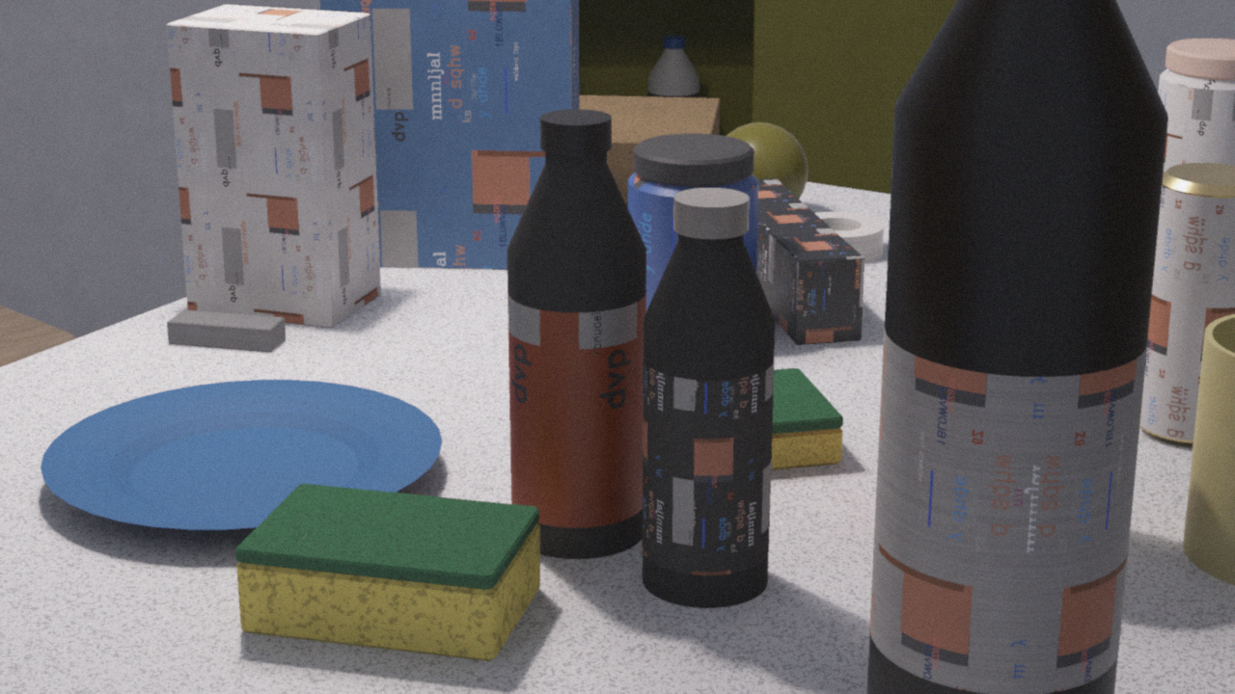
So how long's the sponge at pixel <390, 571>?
Around 12.5 cm.

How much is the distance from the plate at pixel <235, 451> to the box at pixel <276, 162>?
Around 22.7 cm.

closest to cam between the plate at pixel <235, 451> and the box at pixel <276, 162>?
The plate.

